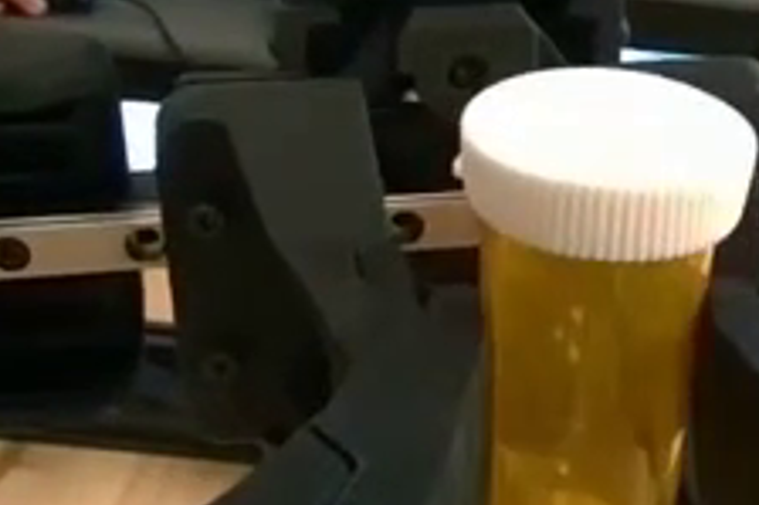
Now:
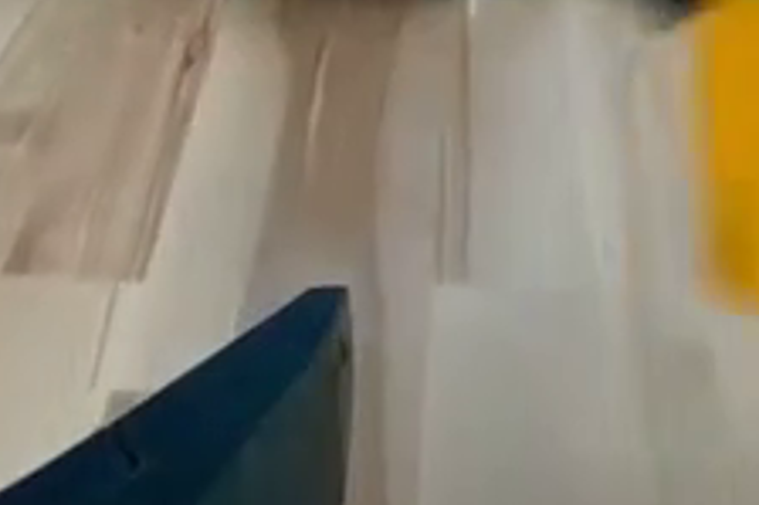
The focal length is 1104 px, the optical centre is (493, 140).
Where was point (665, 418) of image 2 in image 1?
out of view
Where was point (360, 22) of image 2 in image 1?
out of view
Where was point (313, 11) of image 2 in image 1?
out of view
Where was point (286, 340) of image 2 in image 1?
on the gripper
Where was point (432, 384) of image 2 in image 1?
out of view
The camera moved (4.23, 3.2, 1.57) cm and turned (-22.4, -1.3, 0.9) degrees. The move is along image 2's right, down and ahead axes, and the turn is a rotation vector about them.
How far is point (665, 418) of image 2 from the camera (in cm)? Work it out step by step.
Same point in image 1: out of view, so can't triangulate
Depth ≈ 32.1 cm
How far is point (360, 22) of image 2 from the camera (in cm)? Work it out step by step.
Same point in image 1: out of view, so can't triangulate
Depth ≈ 44.3 cm
